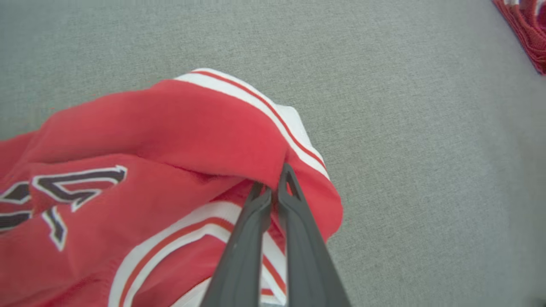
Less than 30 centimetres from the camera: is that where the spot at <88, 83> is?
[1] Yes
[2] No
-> 1
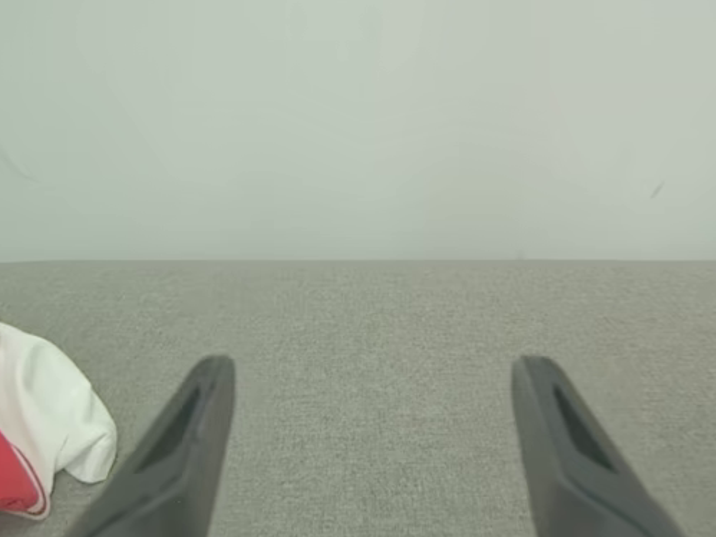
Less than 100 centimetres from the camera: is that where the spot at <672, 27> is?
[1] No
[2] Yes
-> 2
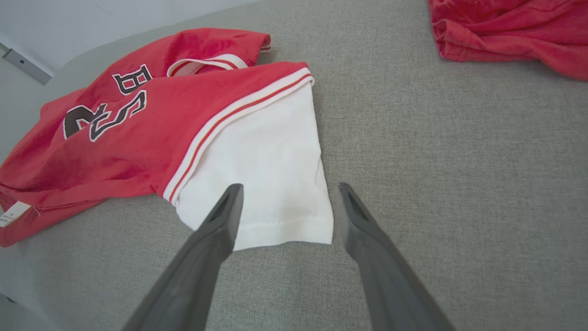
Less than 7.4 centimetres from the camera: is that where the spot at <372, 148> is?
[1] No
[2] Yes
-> 1
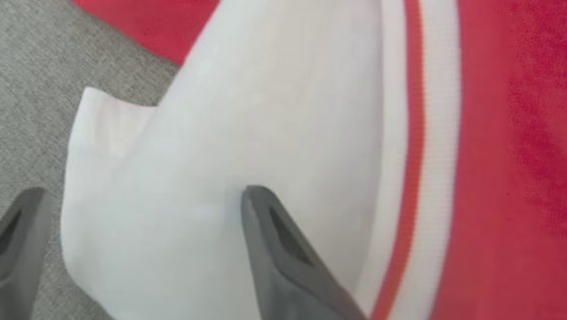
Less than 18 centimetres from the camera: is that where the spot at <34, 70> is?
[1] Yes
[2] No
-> 1
